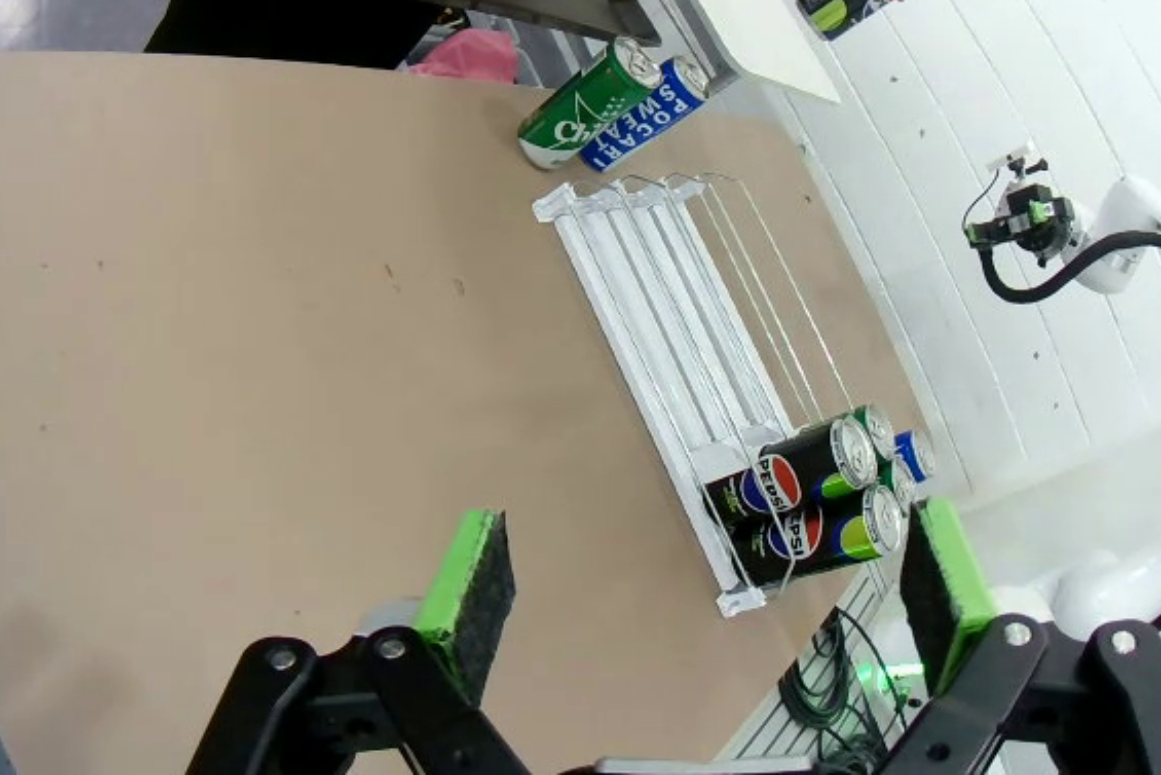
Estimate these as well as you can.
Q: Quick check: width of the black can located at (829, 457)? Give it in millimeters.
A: 49 millimetres
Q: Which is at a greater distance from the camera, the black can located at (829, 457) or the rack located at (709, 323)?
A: the rack
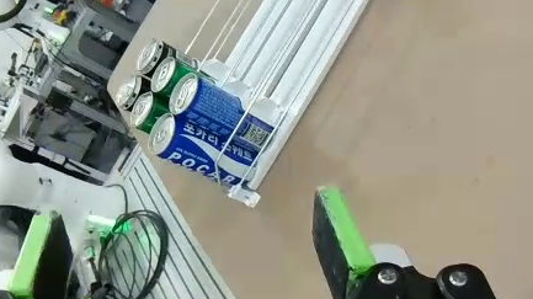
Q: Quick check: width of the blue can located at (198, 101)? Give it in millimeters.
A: 51 millimetres
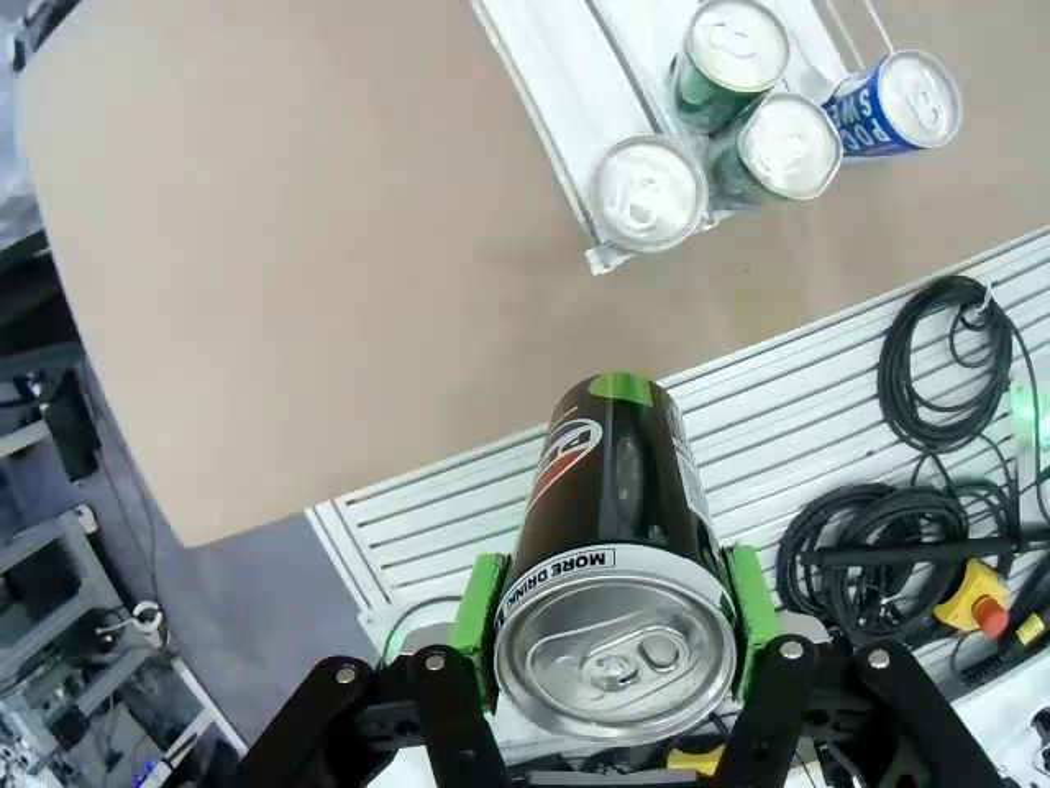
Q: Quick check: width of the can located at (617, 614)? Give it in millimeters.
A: 46 millimetres
